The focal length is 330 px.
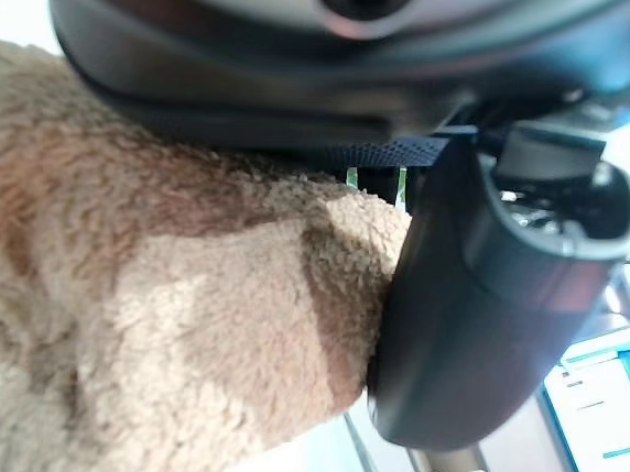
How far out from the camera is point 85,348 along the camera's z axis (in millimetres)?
60

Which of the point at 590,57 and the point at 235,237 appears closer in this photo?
the point at 590,57

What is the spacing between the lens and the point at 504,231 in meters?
0.049

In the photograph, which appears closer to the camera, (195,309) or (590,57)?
(590,57)

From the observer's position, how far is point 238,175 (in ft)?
0.250

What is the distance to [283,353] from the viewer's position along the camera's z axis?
0.230 ft

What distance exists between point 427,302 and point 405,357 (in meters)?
0.017

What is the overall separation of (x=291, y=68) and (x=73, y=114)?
0.043 meters

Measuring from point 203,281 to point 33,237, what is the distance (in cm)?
2.9

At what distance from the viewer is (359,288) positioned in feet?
0.260

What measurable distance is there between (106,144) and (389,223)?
2.51 inches

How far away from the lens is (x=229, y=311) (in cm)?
6.6

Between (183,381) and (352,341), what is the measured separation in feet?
0.120

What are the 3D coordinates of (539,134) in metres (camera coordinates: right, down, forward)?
(0.034, -0.015, 0.049)

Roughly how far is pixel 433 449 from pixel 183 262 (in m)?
0.080

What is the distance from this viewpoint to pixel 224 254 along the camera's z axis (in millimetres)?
68

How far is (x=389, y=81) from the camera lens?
1.93 inches

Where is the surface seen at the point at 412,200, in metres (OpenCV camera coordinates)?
(0.034, -0.012, 0.114)

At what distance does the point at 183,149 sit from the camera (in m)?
0.072

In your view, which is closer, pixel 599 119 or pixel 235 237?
pixel 599 119

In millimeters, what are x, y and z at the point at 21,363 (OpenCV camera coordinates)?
(-53, 23, 64)
